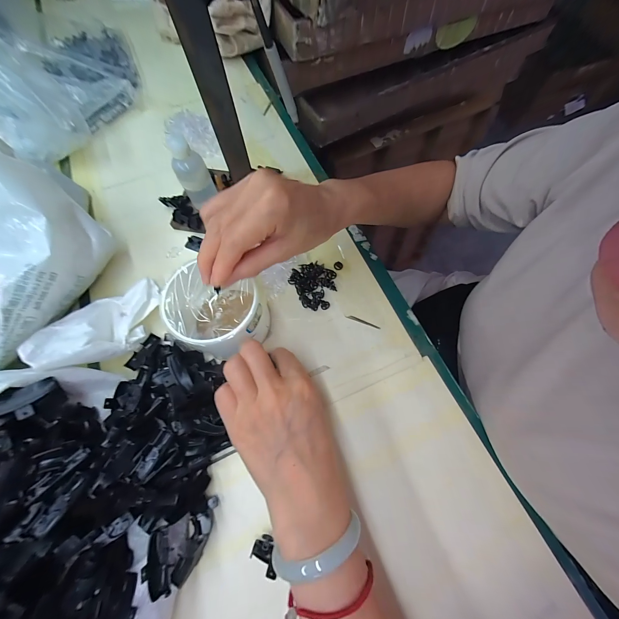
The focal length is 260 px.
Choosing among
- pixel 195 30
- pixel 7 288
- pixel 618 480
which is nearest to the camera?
pixel 618 480

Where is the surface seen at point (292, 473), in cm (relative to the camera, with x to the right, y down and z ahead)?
(-1.1, 10.9, 17.3)

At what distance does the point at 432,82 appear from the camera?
545mm

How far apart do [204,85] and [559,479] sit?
0.387 m

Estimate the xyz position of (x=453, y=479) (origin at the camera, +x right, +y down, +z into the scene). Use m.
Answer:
(0.134, 0.158, 0.242)

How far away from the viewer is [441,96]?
23.82 inches

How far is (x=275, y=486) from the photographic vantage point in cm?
17.3

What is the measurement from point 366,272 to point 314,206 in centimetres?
14.6

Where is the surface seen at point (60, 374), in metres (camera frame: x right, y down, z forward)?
(-0.207, 0.054, 0.216)

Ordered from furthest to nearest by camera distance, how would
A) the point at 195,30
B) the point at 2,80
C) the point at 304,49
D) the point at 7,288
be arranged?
the point at 304,49 → the point at 2,80 → the point at 7,288 → the point at 195,30

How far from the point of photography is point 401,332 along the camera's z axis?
0.289 m

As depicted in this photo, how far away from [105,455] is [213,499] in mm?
98

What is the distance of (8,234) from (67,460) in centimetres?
19.8

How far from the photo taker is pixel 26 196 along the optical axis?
222mm

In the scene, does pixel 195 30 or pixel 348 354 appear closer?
pixel 195 30

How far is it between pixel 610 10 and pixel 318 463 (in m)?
2.285

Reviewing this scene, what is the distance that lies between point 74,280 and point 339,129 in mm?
504

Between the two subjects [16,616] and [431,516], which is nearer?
[16,616]

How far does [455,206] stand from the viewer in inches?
12.12

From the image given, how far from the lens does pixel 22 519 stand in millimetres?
179

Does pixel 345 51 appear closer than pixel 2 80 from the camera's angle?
No

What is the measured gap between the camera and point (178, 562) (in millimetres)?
203

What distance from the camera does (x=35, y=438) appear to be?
0.200 m
